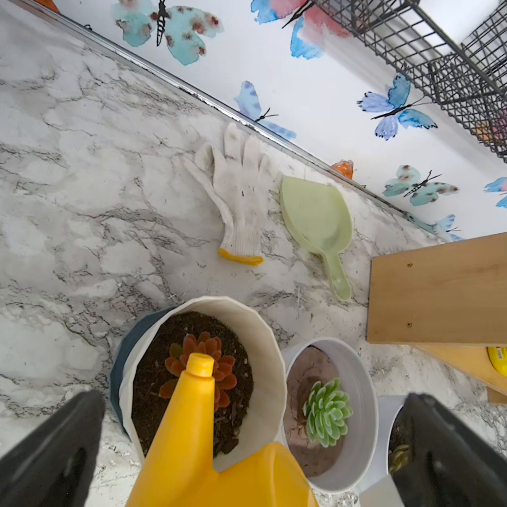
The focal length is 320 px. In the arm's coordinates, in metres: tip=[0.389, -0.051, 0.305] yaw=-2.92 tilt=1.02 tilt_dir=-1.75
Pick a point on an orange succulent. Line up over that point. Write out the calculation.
Orange succulent: at (175, 361)
Where the gripper would land: (126, 395)
Error right in the image: about 0.042 m
Error up in the image: about 0.024 m
Image right, in the arm's axes = (cos(yaw), sin(yaw)) = (cos(-2.92), sin(-2.92)) = (-0.976, -0.220)
Image up, in the arm's axes = (-sin(yaw), cos(yaw)) = (0.220, -0.976)
Move = error right * image right + error up * image up = 0.042 * (-0.976, -0.220) + 0.024 * (0.220, -0.976) = (-0.036, -0.033) m
Goal = tip + move = (0.389, -0.051) + (-0.036, -0.033) = (0.353, -0.084) m
Distance to move = sqrt((-0.036)^2 + (-0.033)^2) = 0.049 m
Lined up before moving (within 0.02 m)? 0.049 >= 0.02, so no
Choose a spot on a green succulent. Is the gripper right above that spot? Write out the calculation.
Green succulent: at (326, 411)
Where the gripper would land: (126, 395)
Error right in the image: about 0.198 m
Error up in the image: about -0.016 m
Image right, in the arm's axes = (cos(yaw), sin(yaw)) = (cos(-2.92), sin(-2.92)) = (-0.976, -0.220)
Image up, in the arm's axes = (-sin(yaw), cos(yaw)) = (0.220, -0.976)
Move = error right * image right + error up * image up = 0.198 * (-0.976, -0.220) + (-0.016) * (0.220, -0.976) = (-0.197, -0.028) m
Goal = tip + move = (0.389, -0.051) + (-0.197, -0.028) = (0.192, -0.079) m
Distance to move = sqrt((-0.197)^2 + (-0.028)^2) = 0.199 m
Lined up (within 0.02 m)? 0.199 >= 0.02, so no
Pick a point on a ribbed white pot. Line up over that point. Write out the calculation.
Ribbed white pot: at (265, 345)
Where the gripper would land: (126, 395)
Error right in the image: about 0.125 m
Error up in the image: about 0.038 m
Image right, in the arm's axes = (cos(yaw), sin(yaw)) = (cos(-2.92), sin(-2.92)) = (-0.976, -0.220)
Image up, in the arm's axes = (-sin(yaw), cos(yaw)) = (0.220, -0.976)
Move = error right * image right + error up * image up = 0.125 * (-0.976, -0.220) + 0.038 * (0.220, -0.976) = (-0.114, -0.065) m
Goal = tip + move = (0.389, -0.051) + (-0.114, -0.065) = (0.275, -0.116) m
Distance to move = sqrt((-0.114)^2 + (-0.065)^2) = 0.131 m
Lined up before moving (within 0.02 m)? 0.131 >= 0.02, so no
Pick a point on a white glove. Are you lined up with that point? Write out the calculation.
White glove: at (238, 198)
Where the gripper would land: (126, 395)
Error right in the image: about 0.142 m
Error up in the image: about 0.239 m
Image right, in the arm's axes = (cos(yaw), sin(yaw)) = (cos(-2.92), sin(-2.92)) = (-0.976, -0.220)
Image up, in the arm's axes = (-sin(yaw), cos(yaw)) = (0.220, -0.976)
Move = error right * image right + error up * image up = 0.142 * (-0.976, -0.220) + 0.239 * (0.220, -0.976) = (-0.086, -0.265) m
Goal = tip + move = (0.389, -0.051) + (-0.086, -0.265) = (0.303, -0.316) m
Distance to move = sqrt((-0.086)^2 + (-0.265)^2) = 0.279 m
Lined up (within 0.02 m)? 0.279 >= 0.02, so no
